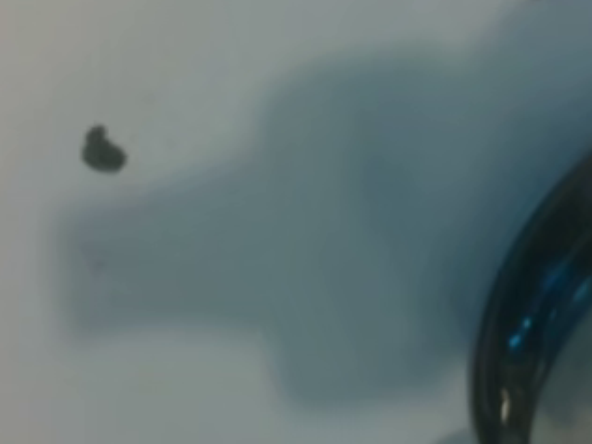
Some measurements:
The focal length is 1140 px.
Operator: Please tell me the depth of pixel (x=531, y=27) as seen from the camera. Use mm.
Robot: 183 mm from the camera.
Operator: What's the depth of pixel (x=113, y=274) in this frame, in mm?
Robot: Somewhere near 185 mm.
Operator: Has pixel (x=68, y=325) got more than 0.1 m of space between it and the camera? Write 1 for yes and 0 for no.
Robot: 1
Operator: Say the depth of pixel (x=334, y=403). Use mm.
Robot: Estimated at 197 mm.
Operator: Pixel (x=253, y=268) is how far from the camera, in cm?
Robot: Its depth is about 18.8 cm.
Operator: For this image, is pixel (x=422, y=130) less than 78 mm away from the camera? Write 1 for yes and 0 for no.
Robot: 0
